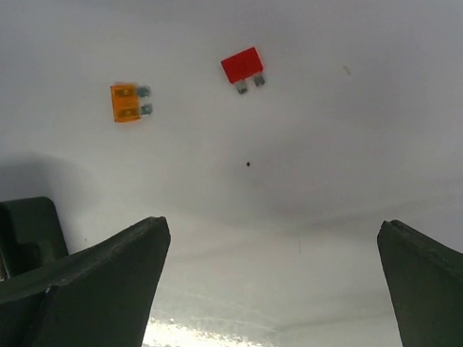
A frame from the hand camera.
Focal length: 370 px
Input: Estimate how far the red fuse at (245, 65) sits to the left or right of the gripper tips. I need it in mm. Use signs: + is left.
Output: +12
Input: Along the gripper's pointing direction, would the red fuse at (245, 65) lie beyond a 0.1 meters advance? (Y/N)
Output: N
